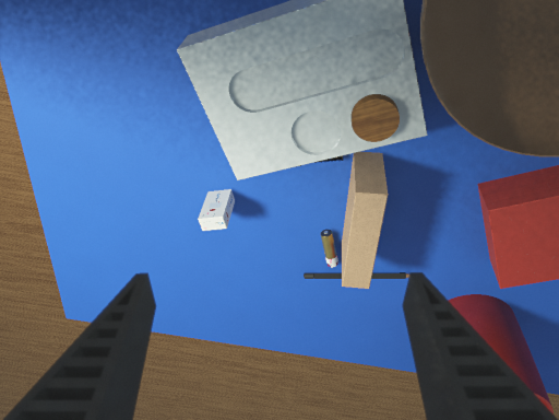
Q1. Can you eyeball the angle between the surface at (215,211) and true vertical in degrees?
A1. 1 degree

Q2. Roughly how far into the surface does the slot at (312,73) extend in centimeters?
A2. 0.5 centimetres

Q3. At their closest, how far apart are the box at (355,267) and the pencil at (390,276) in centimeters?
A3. 4.8 centimetres

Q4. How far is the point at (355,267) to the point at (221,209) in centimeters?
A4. 15.6 centimetres

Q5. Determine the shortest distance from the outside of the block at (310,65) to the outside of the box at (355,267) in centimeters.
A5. 2.0 centimetres

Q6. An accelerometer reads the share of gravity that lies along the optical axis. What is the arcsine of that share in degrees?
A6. 52 degrees

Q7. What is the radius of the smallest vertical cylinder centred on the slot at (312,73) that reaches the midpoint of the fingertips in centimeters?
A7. 6.1 centimetres

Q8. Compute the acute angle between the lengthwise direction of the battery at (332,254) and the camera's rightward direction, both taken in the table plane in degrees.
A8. 77 degrees

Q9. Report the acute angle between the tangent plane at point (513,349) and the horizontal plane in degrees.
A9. 88 degrees

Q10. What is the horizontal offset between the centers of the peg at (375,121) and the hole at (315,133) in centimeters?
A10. 5.6 centimetres

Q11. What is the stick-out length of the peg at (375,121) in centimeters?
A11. 1.1 centimetres

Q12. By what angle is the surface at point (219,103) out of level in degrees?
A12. 0 degrees

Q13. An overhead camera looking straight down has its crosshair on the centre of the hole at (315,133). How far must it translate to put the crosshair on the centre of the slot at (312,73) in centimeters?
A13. 5.8 centimetres

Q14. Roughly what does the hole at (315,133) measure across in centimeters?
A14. 4.7 centimetres

